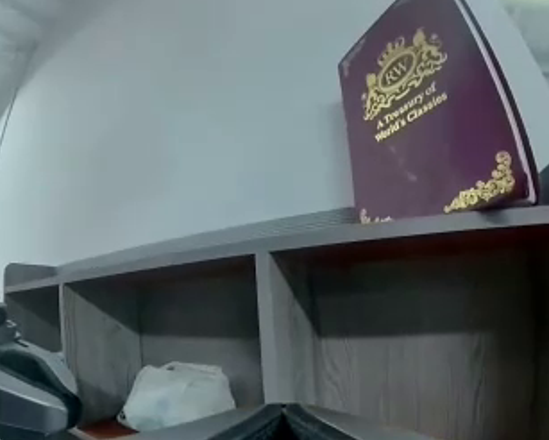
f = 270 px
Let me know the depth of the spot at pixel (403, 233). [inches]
roughly 6.3 inches
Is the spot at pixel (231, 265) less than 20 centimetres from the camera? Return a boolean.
false
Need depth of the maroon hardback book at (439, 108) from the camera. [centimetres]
roughly 18.0 centimetres
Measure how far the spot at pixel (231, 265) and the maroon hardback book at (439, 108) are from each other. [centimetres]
roughly 21.5 centimetres
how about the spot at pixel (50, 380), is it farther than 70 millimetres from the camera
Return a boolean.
true
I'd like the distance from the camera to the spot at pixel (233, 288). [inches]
roughly 13.9 inches
